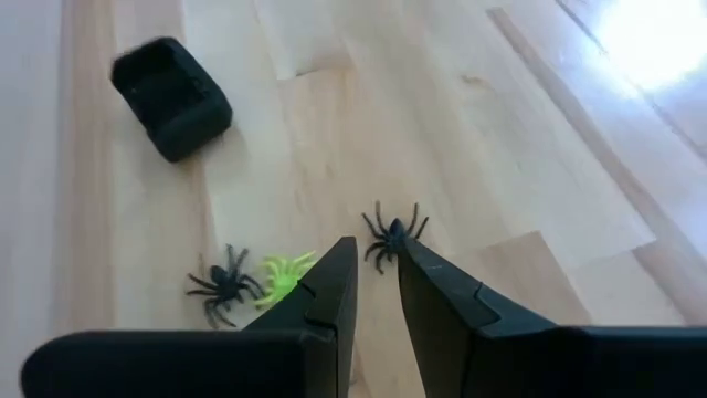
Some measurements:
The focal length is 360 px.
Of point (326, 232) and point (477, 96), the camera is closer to point (326, 232).
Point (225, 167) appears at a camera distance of 0.174 m.
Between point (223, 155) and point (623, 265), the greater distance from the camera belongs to point (223, 155).
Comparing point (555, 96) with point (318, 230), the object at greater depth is point (555, 96).
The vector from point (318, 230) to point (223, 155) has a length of 0.064 m.
